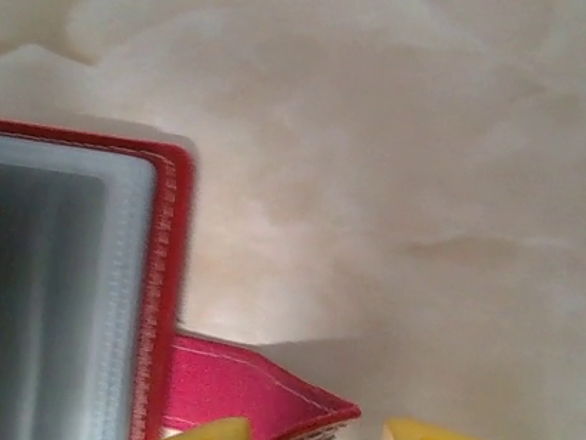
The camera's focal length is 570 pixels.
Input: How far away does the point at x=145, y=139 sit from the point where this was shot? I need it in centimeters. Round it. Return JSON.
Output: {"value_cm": 12}
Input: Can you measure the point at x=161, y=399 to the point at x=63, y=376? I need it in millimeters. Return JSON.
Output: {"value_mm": 22}
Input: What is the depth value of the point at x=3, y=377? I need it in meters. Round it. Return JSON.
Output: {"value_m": 0.13}
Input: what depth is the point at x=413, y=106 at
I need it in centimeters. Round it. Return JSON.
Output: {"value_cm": 11}
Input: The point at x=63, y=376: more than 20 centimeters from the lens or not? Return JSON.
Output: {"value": false}
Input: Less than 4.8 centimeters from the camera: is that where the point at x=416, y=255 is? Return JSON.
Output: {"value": false}
